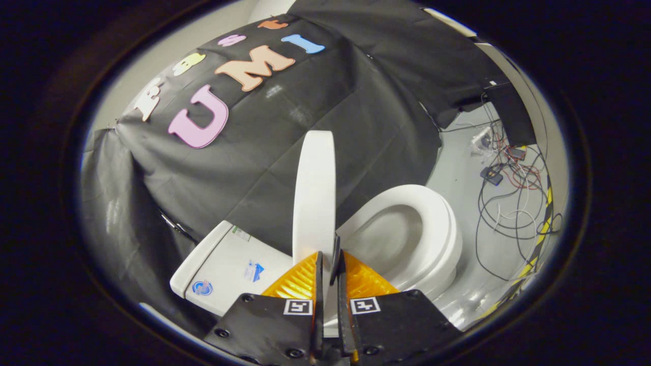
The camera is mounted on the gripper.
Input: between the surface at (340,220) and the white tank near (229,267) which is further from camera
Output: surface at (340,220)
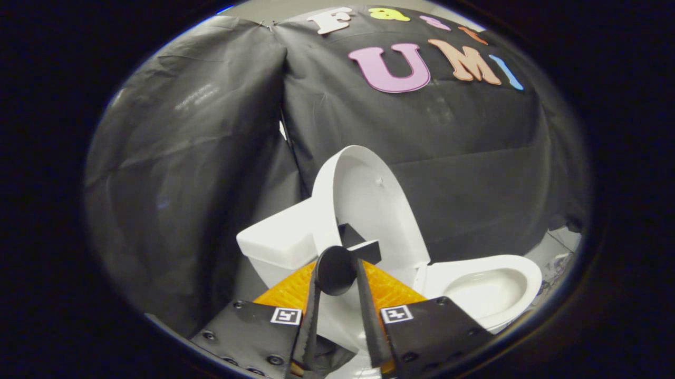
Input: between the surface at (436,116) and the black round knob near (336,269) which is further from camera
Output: surface at (436,116)
